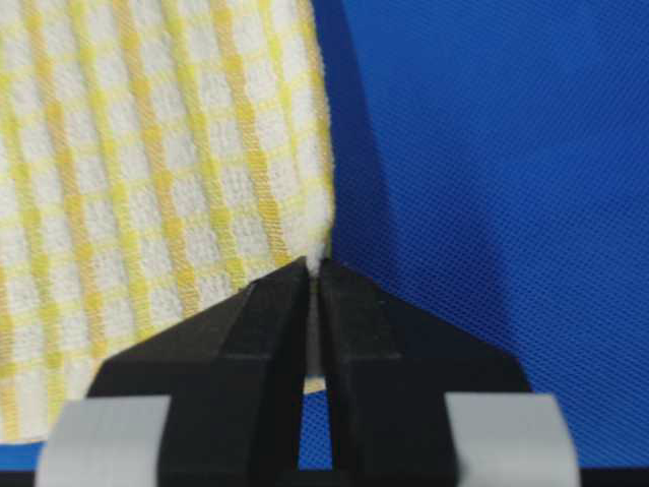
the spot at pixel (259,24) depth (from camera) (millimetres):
180
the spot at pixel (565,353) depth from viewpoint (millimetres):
170
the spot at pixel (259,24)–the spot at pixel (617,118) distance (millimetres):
99
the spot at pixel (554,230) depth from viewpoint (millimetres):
174
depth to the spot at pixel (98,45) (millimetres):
185
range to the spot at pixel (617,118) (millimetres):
175
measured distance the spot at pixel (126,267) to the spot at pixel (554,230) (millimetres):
114
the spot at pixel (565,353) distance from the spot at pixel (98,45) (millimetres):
151
